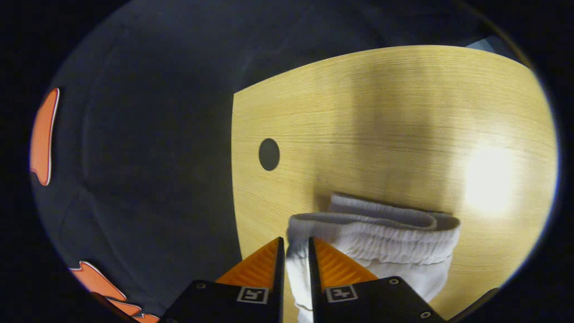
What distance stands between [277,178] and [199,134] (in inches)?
7.32

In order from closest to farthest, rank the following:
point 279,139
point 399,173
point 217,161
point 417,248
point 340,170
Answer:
point 417,248, point 399,173, point 340,170, point 279,139, point 217,161

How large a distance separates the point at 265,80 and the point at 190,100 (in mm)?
153

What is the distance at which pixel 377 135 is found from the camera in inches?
6.64

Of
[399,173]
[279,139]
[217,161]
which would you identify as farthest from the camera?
[217,161]

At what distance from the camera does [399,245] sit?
119 mm

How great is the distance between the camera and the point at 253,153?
0.33 meters

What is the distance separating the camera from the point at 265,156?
0.30 metres

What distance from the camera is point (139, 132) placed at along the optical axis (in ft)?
0.70

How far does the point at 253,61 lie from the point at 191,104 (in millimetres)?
176

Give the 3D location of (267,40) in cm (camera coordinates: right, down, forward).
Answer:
(-4.4, -30.6, 30.8)

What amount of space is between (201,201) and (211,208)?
3.4 centimetres

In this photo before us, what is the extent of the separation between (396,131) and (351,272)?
0.15 m

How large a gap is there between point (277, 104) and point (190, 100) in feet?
0.58

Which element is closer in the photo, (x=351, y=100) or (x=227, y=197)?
(x=351, y=100)

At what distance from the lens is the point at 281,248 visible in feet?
0.39

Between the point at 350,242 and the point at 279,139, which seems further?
the point at 279,139

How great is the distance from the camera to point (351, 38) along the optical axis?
345 millimetres

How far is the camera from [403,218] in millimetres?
140

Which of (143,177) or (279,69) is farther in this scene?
(279,69)

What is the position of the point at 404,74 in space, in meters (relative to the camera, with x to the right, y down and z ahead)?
(0.124, -0.107, 0.136)

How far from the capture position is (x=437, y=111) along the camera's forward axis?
0.386 feet

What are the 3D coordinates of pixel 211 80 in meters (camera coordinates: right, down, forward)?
(-0.161, -0.196, 0.316)
